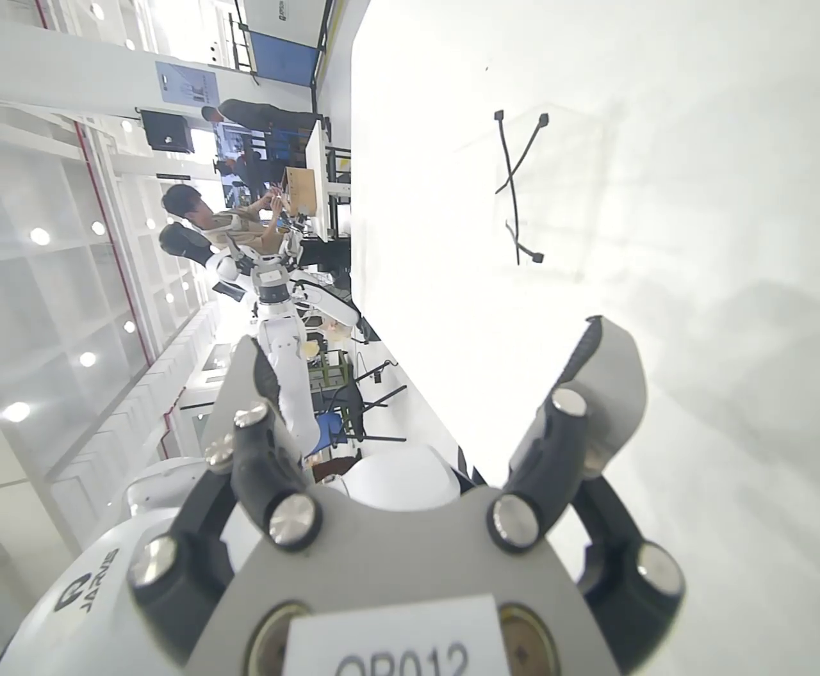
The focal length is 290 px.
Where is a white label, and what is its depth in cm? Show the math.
Location: (453, 637)
Edge pixels: (288, 635), (501, 635)
Size in pixels = 501 - 288 = 213 px
Physical size ~ 3.2 cm
Distance from the camera = focal length * physical size / size in pixels = 290 * 3.2 / 213 = 4.4 cm
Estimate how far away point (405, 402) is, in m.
2.558
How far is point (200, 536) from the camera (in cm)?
6.8
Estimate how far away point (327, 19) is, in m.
3.288
